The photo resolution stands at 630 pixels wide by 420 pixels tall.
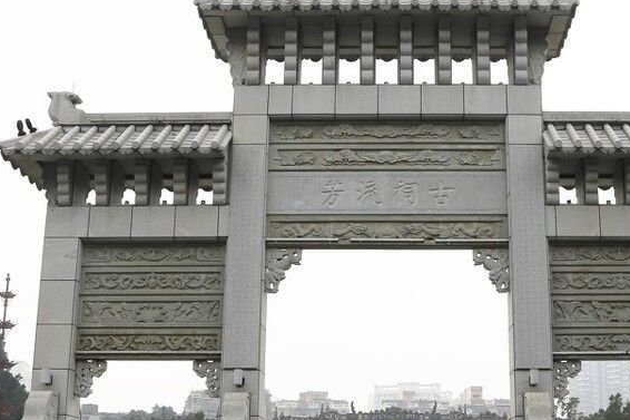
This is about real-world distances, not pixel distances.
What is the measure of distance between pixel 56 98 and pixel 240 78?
288 centimetres

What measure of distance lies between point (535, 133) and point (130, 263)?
6302 mm

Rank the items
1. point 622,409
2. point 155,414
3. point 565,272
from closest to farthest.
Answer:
point 565,272
point 622,409
point 155,414

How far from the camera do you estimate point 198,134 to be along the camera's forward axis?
12701 mm

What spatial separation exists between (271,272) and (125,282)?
2125 mm

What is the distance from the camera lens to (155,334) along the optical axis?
1208 centimetres

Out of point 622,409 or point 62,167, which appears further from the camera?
point 622,409

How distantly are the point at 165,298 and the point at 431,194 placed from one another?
13.7ft

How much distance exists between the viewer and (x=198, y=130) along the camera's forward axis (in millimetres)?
12873

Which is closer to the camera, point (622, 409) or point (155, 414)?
point (622, 409)

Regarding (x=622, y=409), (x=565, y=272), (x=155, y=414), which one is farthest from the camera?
(x=155, y=414)

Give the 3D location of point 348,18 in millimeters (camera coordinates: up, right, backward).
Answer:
(2922, 541, -13049)

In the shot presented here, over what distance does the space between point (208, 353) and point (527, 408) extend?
450 cm

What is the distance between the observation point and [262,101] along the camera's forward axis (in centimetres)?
1298

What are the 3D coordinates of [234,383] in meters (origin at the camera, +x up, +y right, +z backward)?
(-2.39, -1.10, -11.46)

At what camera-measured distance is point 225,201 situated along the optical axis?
12.5m

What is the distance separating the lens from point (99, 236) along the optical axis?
12447 mm

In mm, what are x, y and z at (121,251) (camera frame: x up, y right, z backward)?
(-617, -2818, -12548)

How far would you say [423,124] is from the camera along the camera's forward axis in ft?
42.0

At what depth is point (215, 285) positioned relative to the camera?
1219cm

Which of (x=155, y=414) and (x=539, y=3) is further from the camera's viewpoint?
(x=155, y=414)

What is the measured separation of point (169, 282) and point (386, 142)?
151 inches

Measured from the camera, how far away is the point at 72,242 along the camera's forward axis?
12441mm
